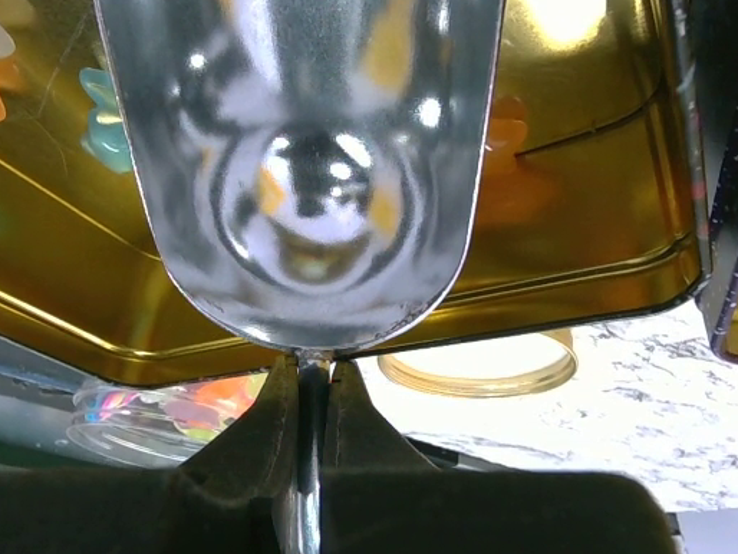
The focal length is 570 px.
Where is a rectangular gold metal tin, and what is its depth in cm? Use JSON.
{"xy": [10, 233], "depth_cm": 16.2}
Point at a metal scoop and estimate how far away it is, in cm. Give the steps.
Pixel: (303, 89)
Endpoints: (132, 152), (480, 152)
Size in the image = 480 − 132 = 348 px
Actual size ≈ 5.9 cm
Distance from the camera = focal length × actual size ÷ size in the image = 570 × 5.9 ÷ 348 = 9.7 cm
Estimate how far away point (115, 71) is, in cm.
8.7
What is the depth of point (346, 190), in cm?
10.0
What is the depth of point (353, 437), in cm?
8.9
